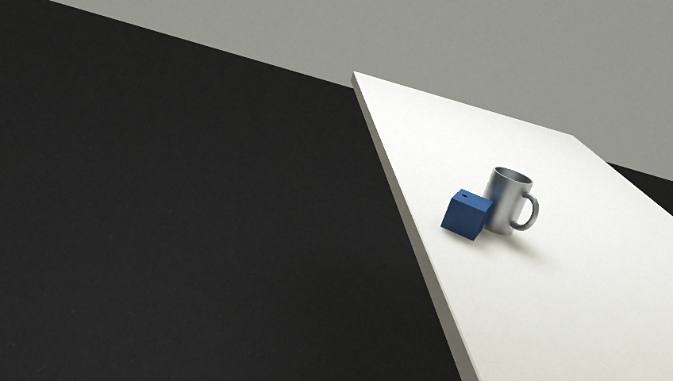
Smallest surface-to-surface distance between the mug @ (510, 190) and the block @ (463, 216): 0.7 cm
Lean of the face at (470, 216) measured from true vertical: 0 deg
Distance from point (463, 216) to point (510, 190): 9.7 cm
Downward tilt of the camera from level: 19 deg
